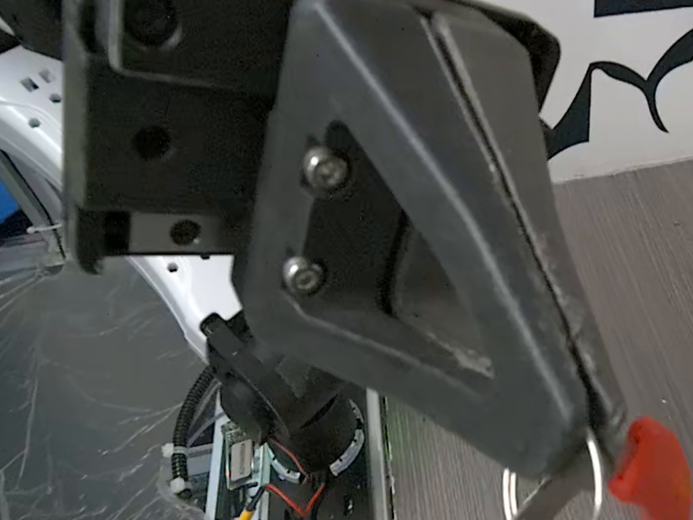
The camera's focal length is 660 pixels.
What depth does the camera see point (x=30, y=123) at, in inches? Approx. 19.3 in
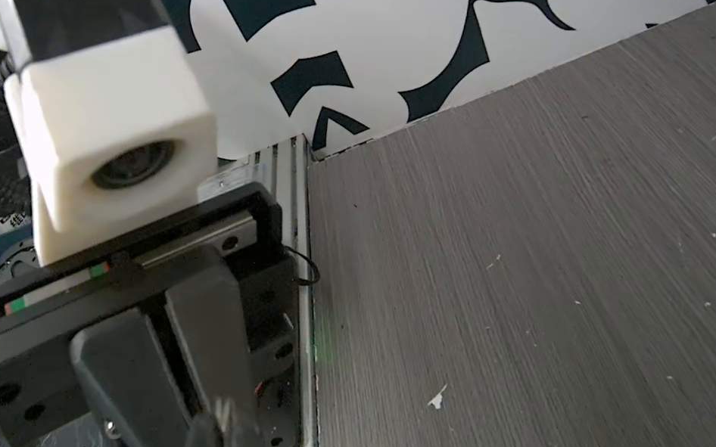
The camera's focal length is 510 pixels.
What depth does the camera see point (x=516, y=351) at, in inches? Approx. 17.6 in
